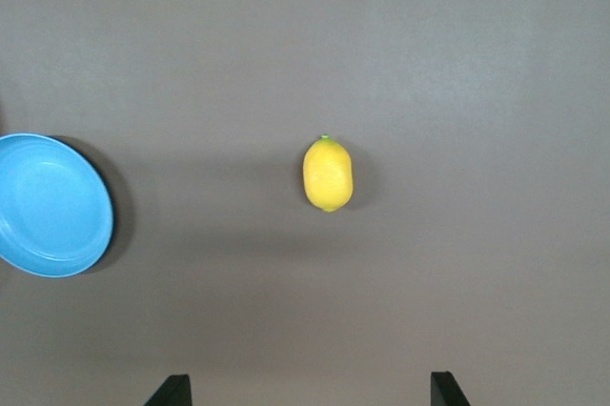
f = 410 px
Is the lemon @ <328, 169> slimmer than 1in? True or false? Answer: false
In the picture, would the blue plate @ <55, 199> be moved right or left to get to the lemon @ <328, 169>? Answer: right
